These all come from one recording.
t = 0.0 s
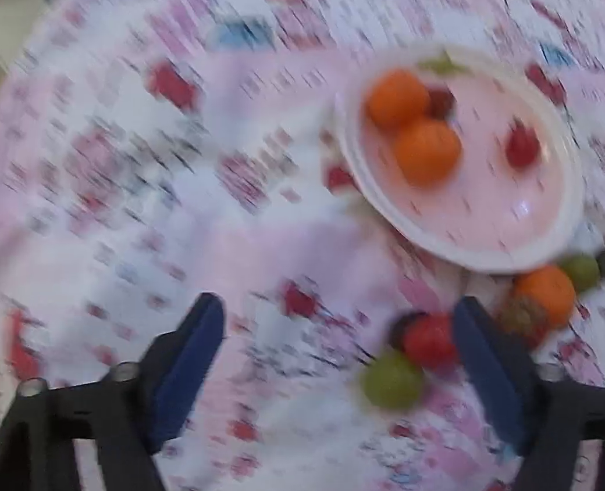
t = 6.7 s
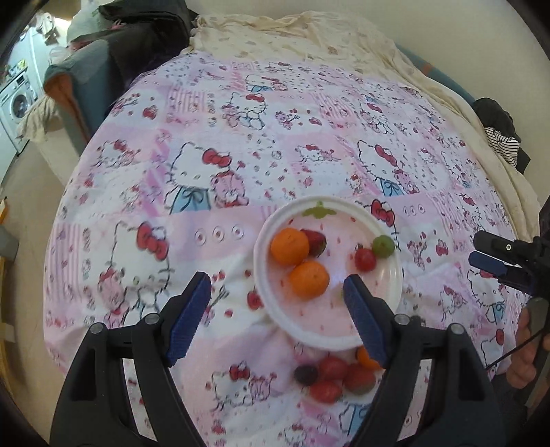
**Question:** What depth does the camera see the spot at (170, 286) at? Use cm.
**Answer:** 20.4 cm.

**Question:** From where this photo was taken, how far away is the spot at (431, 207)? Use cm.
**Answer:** 32.1 cm.

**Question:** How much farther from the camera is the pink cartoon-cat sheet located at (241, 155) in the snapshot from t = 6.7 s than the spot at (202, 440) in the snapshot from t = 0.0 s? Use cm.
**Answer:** 14.2 cm.

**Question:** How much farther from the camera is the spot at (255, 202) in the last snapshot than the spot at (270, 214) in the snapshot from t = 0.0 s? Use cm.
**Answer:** 5.6 cm.

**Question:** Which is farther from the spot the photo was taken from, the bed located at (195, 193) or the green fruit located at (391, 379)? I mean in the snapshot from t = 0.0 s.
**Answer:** The bed.

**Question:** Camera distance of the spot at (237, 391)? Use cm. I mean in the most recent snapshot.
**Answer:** 15.9 cm.

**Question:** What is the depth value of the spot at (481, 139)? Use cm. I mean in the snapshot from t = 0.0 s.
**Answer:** 25.0 cm.

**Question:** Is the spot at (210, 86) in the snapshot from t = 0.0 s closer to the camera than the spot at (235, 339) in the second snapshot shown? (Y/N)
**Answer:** N.

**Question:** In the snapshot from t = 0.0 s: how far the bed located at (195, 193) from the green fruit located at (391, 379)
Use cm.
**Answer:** 15.4 cm.

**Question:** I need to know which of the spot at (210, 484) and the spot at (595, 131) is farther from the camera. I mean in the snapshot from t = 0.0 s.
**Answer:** The spot at (595, 131).

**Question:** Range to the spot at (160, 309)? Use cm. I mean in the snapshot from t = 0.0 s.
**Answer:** 17.9 cm.

